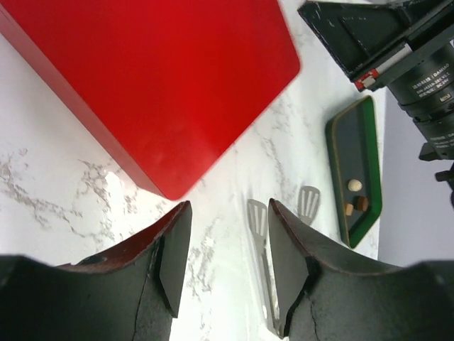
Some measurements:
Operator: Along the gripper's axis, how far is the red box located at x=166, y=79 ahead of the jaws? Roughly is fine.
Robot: 13 cm
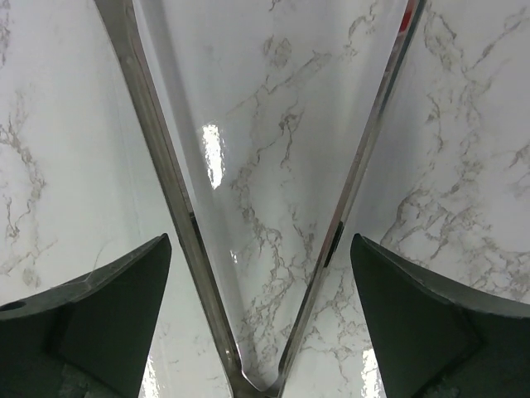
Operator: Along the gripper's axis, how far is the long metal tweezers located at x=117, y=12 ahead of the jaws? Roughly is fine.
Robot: 8 cm
